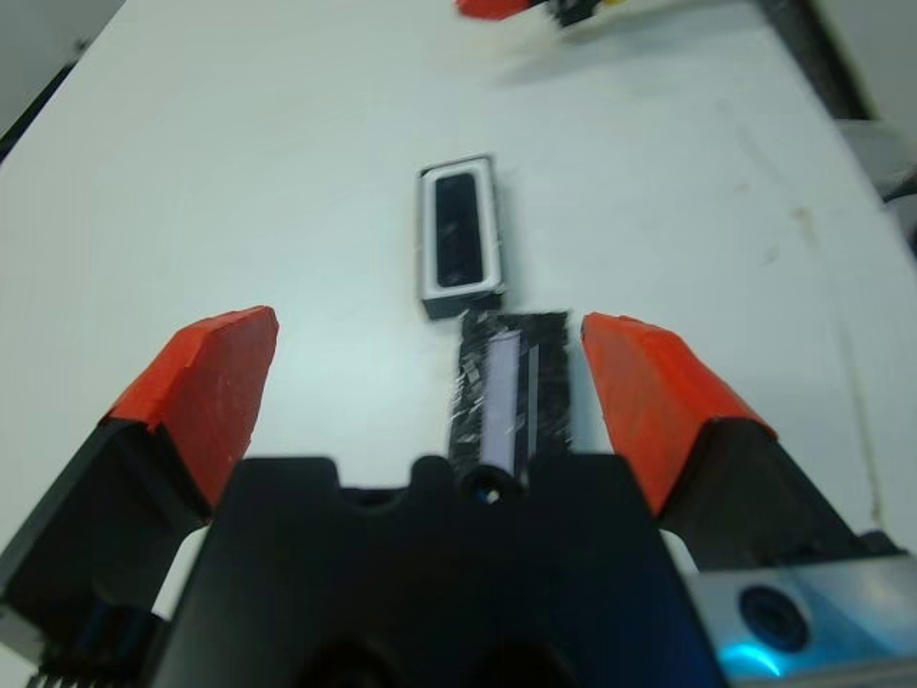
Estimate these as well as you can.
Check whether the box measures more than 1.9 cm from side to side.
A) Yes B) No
A
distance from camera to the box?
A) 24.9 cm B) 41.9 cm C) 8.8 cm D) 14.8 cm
A
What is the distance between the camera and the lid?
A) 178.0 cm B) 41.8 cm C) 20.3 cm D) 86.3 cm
C
